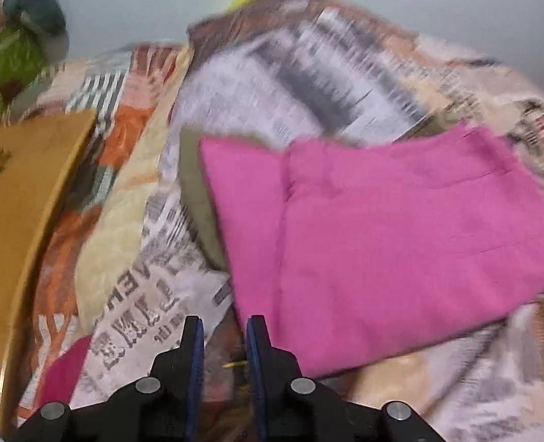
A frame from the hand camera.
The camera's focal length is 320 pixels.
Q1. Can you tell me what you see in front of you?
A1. A folded pink cloth lies with an olive one on a patterned bedspread, with black gripper fingers at the bottom and a tan-brown panel on the left.

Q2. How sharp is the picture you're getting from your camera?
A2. It is rather soft and blurry, especially toward the right side.

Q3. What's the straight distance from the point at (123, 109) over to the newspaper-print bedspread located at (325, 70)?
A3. Looks like 37.0 centimeters.

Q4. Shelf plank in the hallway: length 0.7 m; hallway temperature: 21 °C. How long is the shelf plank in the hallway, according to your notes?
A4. 0.7 m

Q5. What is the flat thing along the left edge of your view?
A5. A tan-brown board or panel

